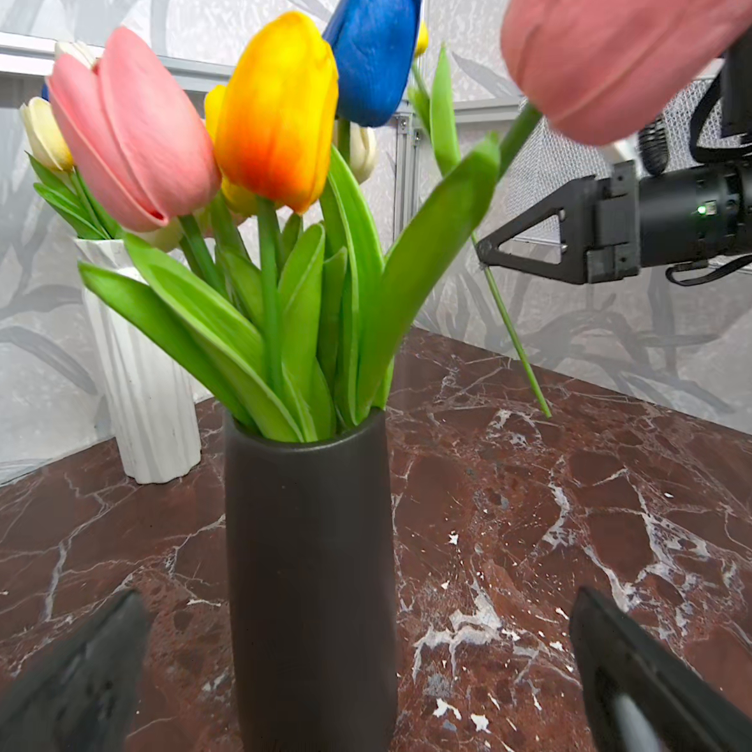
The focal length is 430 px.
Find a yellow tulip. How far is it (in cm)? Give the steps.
Location: (280, 102)
Edge pixels: (224, 97), (333, 120)
Size in pixels = √((333 - 224)² + (120 - 97)²) = 111 px
Real size ≈ 2.9 cm
Depth = focal length · real size / size in pixels = 430 · 2.9 / 111 = 11.2 cm
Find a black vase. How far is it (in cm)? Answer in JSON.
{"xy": [310, 508], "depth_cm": 16.6}
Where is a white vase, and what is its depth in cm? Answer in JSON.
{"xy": [148, 386], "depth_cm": 42.4}
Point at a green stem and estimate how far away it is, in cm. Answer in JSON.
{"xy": [267, 221], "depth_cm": 13.4}
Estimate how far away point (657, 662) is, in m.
0.07
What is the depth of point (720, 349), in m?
0.59
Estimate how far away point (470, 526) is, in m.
0.41
